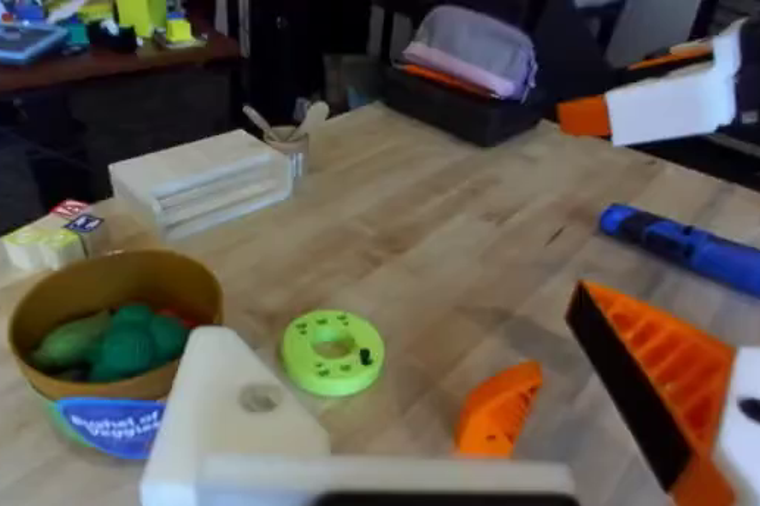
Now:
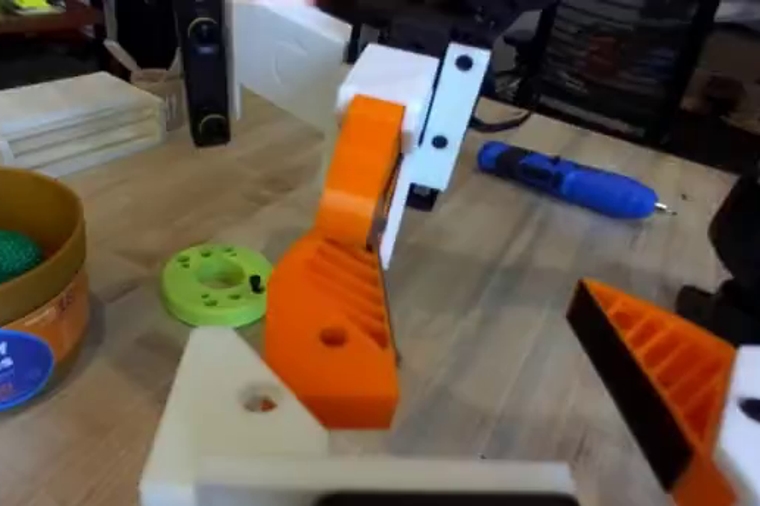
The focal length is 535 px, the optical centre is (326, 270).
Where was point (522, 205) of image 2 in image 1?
[646, 275]
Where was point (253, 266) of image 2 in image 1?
[363, 338]
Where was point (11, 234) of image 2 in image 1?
[166, 319]
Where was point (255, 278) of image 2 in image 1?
[364, 351]
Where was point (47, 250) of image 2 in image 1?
[190, 318]
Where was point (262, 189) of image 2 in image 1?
[376, 248]
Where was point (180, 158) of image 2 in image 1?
[303, 213]
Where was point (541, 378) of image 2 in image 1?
[647, 483]
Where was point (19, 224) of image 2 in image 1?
[170, 293]
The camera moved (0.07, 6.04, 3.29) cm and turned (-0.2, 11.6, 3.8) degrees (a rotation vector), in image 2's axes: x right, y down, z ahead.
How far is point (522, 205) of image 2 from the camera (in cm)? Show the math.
In image 1: (646, 275)
Lens distortion: small
Corrected for the turn = (646, 275) rotated by (0.2, -11.6, -3.8) degrees = (513, 257)
Parallax in y = 257 - 205 = 52 px
Pixels from centre = 257 - 270 = -13 px
Depth = (focal length * move down - pixels from centre * move ahead) / parallax = (535 * 6.04 - (-13) * 3.29) / 52 = (3231.4 - (-42.77)) / 52 = 3274.17 / 52 = 63.0 cm
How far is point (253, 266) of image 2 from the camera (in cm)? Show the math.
In image 1: (363, 338)
Lens distortion: small
Corrected for the turn = (363, 338) rotated by (0.2, -11.6, -3.8) degrees = (259, 337)
Parallax in y = 337 - 266 = 71 px
Pixels from centre = 337 - 270 = 67 px
Depth = (focal length * move down - pixels from centre * move ahead) / parallax = (535 * 6.04 - 67 * 3.29) / 71 = (3231.4 - 220.43) / 71 = 3010.97 / 71 = 42.4 cm
